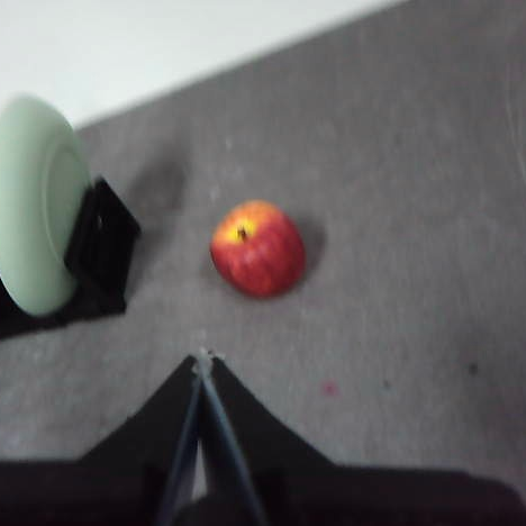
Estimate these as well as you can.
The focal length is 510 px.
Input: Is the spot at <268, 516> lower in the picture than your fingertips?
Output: Yes.
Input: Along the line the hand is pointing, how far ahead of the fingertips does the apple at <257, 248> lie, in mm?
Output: 240 mm.
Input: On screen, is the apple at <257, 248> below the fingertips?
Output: No.
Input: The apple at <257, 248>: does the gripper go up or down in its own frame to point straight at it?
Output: Down.
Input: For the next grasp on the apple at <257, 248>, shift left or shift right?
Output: Right.
